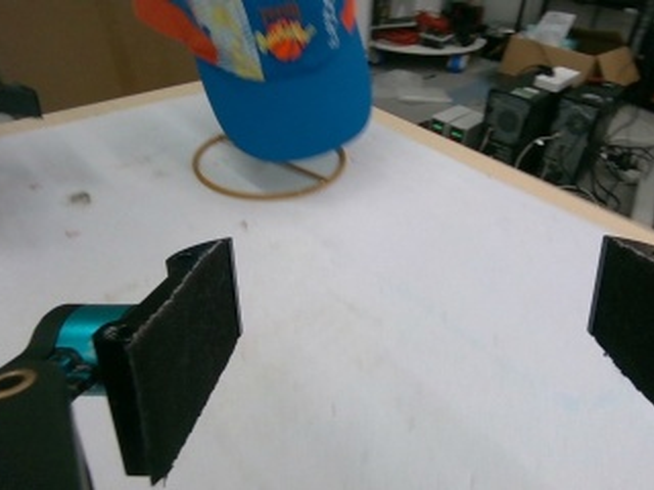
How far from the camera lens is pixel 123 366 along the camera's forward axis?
64 mm

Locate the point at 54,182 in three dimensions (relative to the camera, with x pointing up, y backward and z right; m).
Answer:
(0.059, -0.443, -0.257)

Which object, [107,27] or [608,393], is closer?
[608,393]

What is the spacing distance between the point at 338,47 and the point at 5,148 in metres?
0.37

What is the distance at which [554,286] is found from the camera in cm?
31.0

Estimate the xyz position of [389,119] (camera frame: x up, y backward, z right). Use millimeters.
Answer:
(169, -593, 85)

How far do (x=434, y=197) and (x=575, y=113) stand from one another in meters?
1.42

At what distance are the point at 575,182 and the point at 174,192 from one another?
5.530 ft

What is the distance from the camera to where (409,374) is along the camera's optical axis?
10.21 inches

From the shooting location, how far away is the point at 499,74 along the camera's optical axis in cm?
266.5

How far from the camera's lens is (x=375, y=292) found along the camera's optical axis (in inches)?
12.39

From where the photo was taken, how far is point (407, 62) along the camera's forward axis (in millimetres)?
2791

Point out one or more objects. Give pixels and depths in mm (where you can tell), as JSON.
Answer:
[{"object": "ring", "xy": [268, 170]}, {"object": "brim", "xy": [287, 109], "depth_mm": 397}]

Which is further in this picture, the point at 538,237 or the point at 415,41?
the point at 415,41

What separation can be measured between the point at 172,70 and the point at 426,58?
168.1 cm

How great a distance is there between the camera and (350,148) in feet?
1.64

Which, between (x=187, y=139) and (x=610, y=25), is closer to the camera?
(x=187, y=139)

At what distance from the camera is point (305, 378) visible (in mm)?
263
